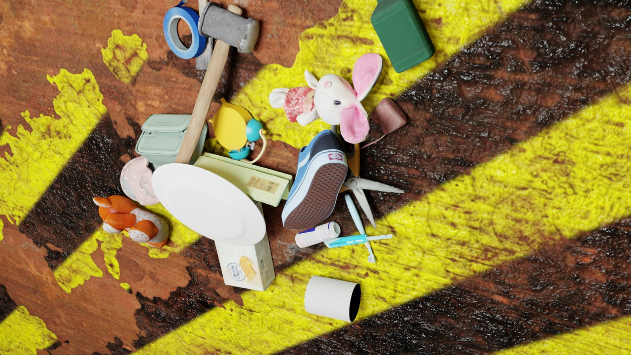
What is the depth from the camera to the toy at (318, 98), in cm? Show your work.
Edges: (269, 94), (367, 94)
Real span across the line of sight ≈ 16.3 cm
Span in pixels = 367 − 269 = 98 px
Focal length ≈ 450 px
Distance from the camera = focal length × real span / span in pixels = 450 × 16.3 / 98 = 74.8 cm
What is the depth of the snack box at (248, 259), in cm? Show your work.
Edges: (219, 262), (273, 262)
Real span across the line of sight ≈ 11.7 cm
Span in pixels = 273 − 219 = 54 px
Distance from the camera = focal length × real span / span in pixels = 450 × 11.7 / 54 = 97.5 cm
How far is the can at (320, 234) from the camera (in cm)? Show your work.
Edges: (295, 242), (340, 227)
Real span across the line of sight ≈ 9.5 cm
Span in pixels = √((340 − 295)² + (242 − 227)²) = 47 px
Distance from the camera = focal length × real span / span in pixels = 450 × 9.5 / 47 = 91.0 cm
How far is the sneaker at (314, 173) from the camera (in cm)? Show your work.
Edges: (329, 129), (300, 229)
Real span across the line of sight ≈ 19.0 cm
Span in pixels = √((329 − 300)² + (229 − 129)²) = 104 px
Distance from the camera = focal length × real span / span in pixels = 450 × 19.0 / 104 = 82.2 cm
